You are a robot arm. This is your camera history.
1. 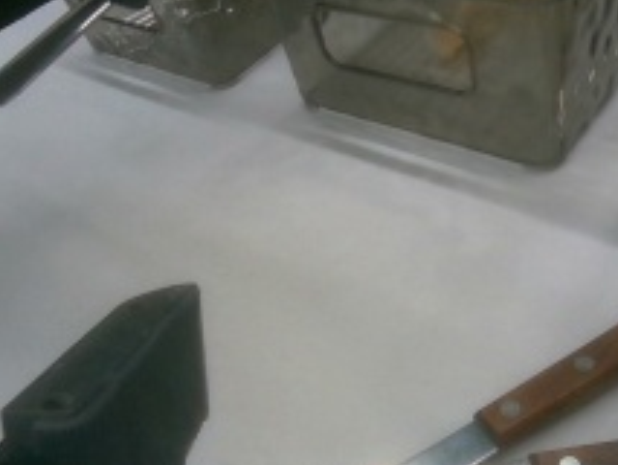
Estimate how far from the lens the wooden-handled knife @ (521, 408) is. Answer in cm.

It's about 17.8 centimetres away.

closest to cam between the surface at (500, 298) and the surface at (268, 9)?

The surface at (500, 298), I think.

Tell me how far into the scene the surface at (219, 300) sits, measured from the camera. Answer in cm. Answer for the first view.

Roughly 26.4 centimetres.

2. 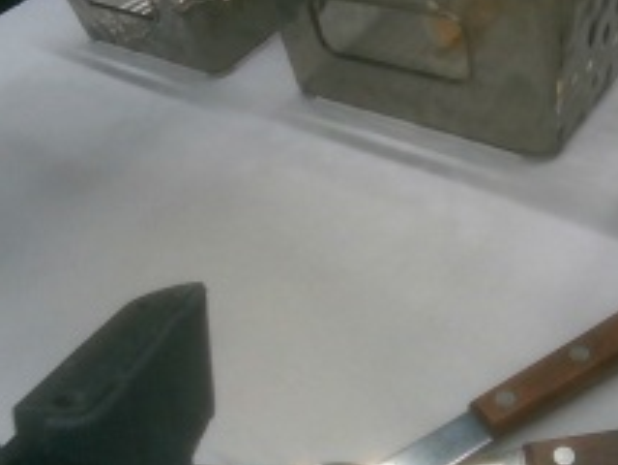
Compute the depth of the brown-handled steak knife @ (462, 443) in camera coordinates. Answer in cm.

I'd say 17.7 centimetres.

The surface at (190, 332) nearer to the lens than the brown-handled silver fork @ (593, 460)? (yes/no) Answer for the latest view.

Yes

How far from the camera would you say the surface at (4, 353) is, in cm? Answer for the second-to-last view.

27.7 centimetres from the camera.

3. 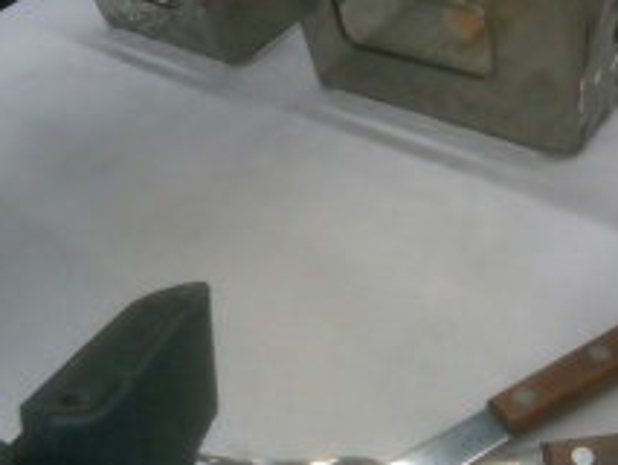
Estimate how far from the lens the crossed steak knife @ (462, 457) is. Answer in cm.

Looks like 17.4 centimetres.

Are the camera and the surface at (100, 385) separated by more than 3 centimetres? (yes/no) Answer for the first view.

Yes

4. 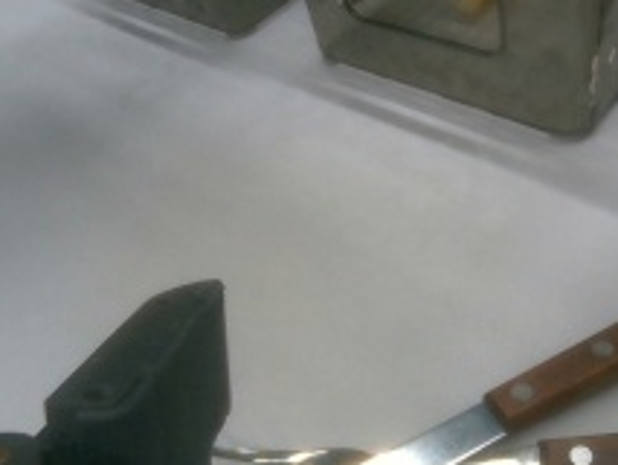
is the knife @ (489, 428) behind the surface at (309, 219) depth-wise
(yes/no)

No

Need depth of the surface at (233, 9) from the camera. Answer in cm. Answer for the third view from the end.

Depth: 37.3 centimetres.

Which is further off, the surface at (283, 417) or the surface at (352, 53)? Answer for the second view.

The surface at (352, 53) lies farther out.

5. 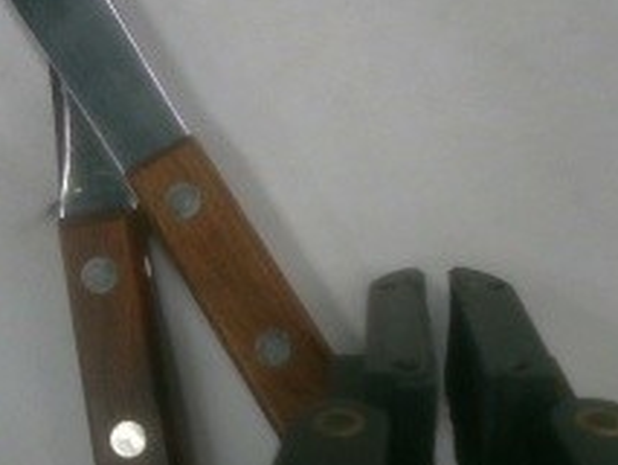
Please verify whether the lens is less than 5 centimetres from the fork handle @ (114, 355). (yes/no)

No

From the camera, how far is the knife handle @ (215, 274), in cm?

Estimated at 10.5 centimetres.

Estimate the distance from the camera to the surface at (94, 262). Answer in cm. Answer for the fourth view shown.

27.5 centimetres.

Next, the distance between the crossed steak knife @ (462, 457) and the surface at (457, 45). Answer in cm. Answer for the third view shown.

Best guess: 18.1 centimetres.

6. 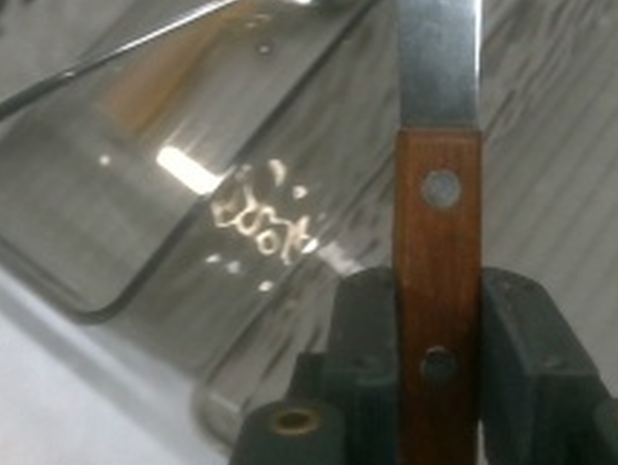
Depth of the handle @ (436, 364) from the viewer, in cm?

About 8.4 centimetres from the camera.

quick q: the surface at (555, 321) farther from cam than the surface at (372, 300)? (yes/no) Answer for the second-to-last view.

Yes

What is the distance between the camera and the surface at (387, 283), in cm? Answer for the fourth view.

The depth is 22.5 centimetres.

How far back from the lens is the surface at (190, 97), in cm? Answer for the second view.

37.7 centimetres or so.

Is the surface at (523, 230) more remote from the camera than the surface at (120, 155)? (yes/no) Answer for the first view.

No

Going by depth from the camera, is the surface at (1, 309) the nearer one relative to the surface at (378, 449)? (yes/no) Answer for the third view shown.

No

